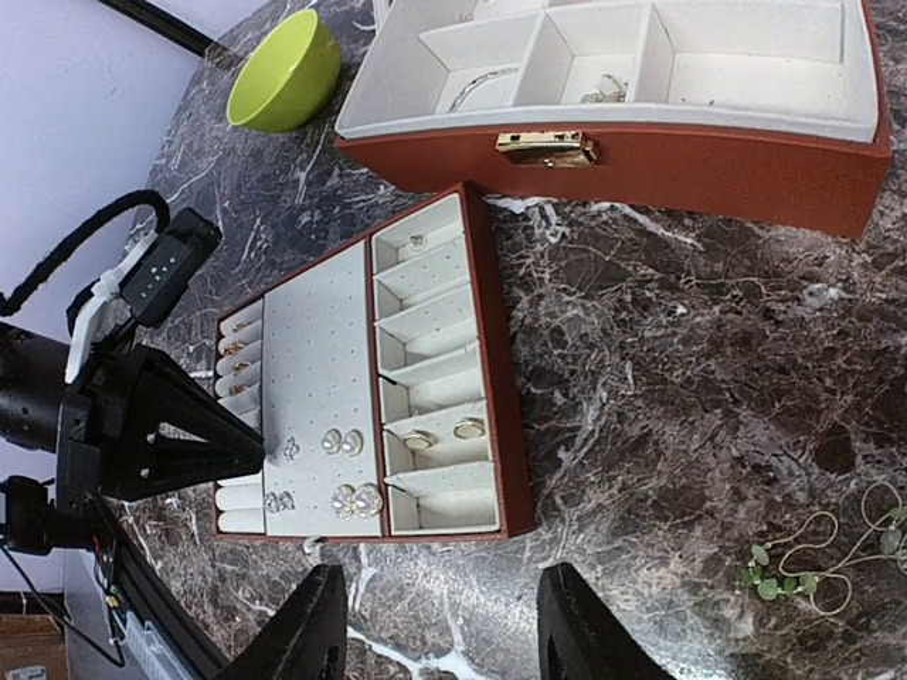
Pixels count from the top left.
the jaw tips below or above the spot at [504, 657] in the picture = above
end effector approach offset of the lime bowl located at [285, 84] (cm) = 28.4
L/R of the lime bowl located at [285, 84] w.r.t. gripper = left
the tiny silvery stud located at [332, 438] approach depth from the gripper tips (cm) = 12.1
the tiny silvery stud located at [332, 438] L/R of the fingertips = left
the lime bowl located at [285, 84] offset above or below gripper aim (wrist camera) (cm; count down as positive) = -12.2
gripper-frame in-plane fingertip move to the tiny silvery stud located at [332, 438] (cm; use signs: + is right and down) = [-5.2, 5.2]
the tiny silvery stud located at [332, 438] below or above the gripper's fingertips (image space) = above
